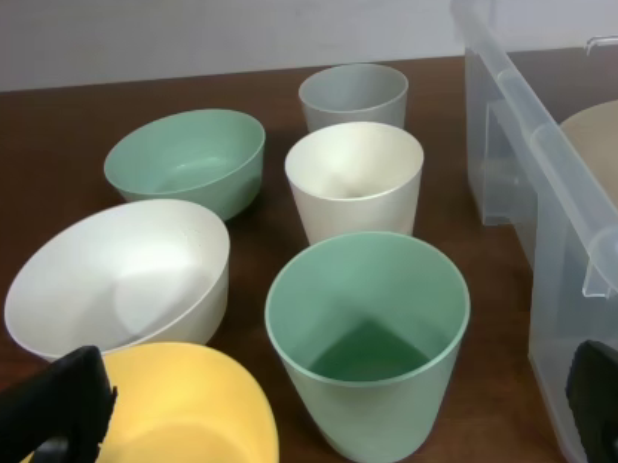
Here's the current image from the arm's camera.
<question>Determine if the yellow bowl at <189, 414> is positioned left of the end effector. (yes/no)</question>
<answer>yes</answer>
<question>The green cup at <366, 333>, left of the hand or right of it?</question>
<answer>right</answer>
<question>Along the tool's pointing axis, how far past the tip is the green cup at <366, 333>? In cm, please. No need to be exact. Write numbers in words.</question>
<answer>twelve centimetres</answer>
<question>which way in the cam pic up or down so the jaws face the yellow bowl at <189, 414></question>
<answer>down</answer>
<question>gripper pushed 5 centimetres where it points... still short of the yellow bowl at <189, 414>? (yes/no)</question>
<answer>yes</answer>
